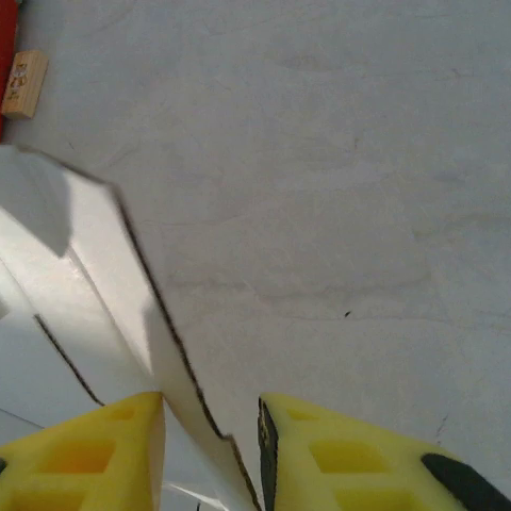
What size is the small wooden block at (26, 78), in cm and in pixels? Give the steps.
Real span ≈ 6.4 cm
Opposite edges: (15, 119), (34, 50)
Span in pixels = √((34 − 15)² + (119 − 50)²) = 72 px
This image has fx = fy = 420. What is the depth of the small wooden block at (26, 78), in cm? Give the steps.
Distance from the camera = focal length × real span / span in pixels = 420 × 6.4 / 72 = 37.3 cm
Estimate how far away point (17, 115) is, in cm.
37.5
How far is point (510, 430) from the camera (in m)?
0.19
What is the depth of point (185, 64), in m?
0.31
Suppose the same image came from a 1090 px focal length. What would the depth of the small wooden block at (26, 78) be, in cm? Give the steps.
Distance from the camera = focal length × real span / span in pixels = 1090 × 6.4 / 72 = 96.9 cm
